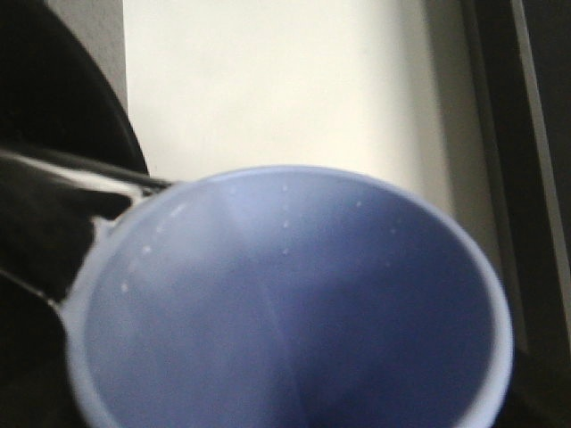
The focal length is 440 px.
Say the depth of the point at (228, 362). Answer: 11.9 cm
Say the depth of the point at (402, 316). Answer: 9.9 cm
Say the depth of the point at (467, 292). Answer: 8.7 cm
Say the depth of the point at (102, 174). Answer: 13.0 cm
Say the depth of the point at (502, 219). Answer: 28.7 cm
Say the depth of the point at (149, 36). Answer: 44.4 cm
